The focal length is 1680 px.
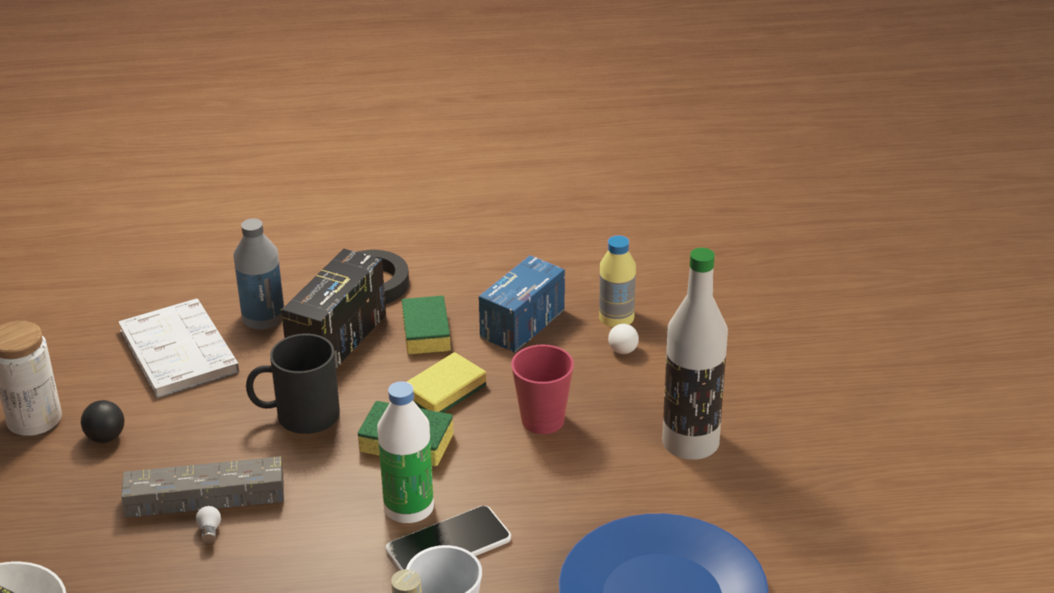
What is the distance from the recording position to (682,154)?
9.283 ft

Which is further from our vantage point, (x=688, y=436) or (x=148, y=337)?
(x=148, y=337)

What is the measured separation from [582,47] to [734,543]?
1349mm

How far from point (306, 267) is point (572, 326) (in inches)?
17.03

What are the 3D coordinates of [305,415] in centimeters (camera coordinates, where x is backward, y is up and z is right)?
(-223.5, -15.8, -29.5)

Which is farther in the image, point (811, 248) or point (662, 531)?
point (811, 248)

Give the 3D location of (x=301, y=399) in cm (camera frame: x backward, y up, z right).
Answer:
(-221.9, -13.6, -29.8)

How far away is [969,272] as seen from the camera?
2543 mm

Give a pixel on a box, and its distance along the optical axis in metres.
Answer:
(339,302), 2.327 metres

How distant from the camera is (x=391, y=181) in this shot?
276.9 cm

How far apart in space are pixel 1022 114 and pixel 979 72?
159 mm

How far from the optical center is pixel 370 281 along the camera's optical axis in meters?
2.396

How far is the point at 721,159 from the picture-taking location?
110.81 inches

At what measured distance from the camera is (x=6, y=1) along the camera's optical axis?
332.8 centimetres

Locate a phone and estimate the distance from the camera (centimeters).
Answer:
[453,531], 208.8 centimeters

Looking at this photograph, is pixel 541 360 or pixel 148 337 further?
pixel 148 337

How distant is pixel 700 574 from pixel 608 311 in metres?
0.515

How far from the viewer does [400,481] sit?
207.2 centimetres

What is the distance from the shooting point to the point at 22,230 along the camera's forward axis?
2.661m
